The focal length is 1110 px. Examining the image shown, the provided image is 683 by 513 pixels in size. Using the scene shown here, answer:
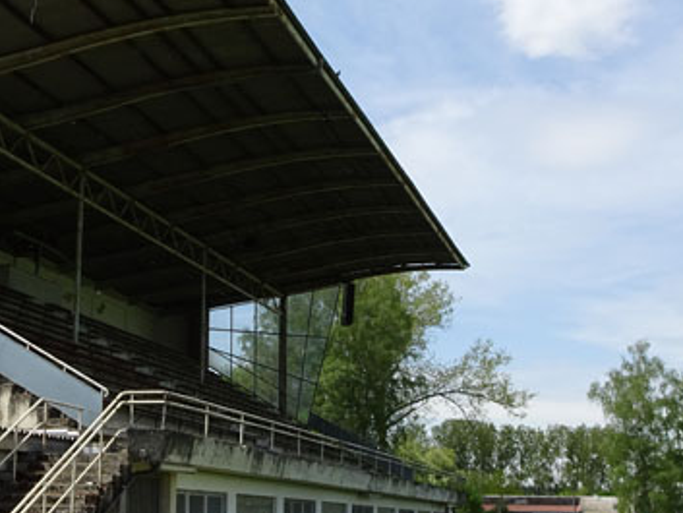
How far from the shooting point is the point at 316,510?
93.6 ft

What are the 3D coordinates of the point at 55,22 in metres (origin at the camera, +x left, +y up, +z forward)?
(5.52, 4.56, 21.21)

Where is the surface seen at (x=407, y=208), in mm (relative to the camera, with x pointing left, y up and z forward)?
(-1916, 1455, 34673)

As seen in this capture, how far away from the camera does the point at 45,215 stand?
101ft

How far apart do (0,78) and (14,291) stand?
8.96m

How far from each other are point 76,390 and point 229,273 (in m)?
18.6

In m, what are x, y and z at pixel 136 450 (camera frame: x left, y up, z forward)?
(3.24, -3.07, 17.37)

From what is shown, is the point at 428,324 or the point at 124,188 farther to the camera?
the point at 428,324

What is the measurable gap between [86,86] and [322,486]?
1180cm

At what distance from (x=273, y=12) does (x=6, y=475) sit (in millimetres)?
9898

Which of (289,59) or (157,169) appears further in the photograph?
(157,169)

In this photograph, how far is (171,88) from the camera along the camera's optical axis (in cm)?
2449

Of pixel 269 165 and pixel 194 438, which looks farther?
pixel 269 165

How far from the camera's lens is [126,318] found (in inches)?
1532

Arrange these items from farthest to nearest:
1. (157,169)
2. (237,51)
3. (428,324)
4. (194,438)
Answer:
(428,324)
(157,169)
(237,51)
(194,438)

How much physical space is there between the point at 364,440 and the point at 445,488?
12.1 m

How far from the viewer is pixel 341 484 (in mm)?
29326

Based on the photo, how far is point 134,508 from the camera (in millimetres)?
18137

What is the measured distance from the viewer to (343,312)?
43876 mm

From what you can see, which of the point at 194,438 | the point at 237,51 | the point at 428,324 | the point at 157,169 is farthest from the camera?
the point at 428,324

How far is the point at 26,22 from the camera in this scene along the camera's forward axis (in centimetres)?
2111

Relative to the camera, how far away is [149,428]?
58.7ft

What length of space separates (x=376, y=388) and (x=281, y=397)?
68.2 feet
